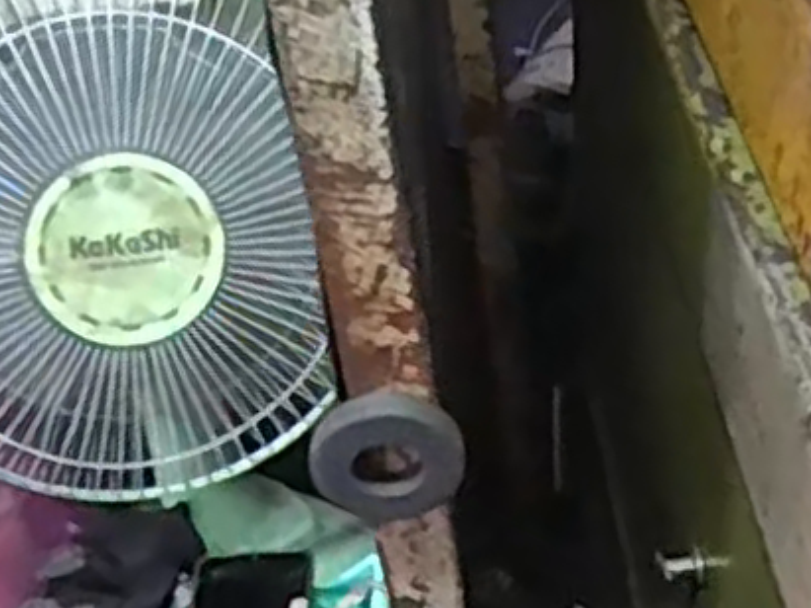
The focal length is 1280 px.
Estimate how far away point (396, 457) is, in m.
0.570
